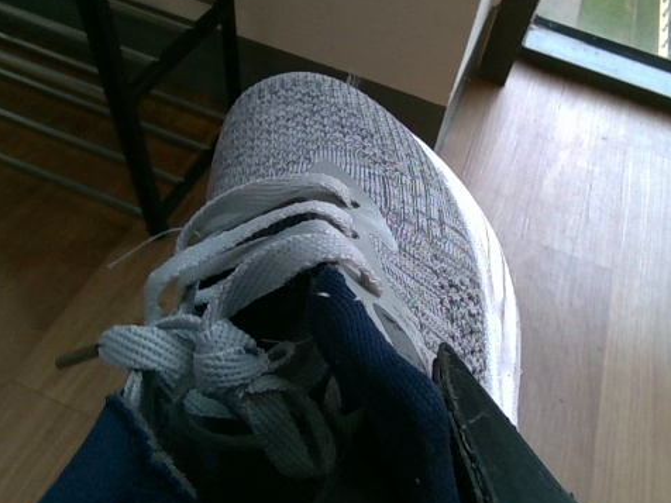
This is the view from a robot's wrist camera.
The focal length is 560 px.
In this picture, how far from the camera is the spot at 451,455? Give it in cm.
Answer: 7 centimeters
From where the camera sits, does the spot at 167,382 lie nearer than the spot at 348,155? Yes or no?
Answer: yes
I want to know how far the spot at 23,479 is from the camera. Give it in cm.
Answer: 58 centimeters
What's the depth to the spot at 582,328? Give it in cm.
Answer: 69 centimeters
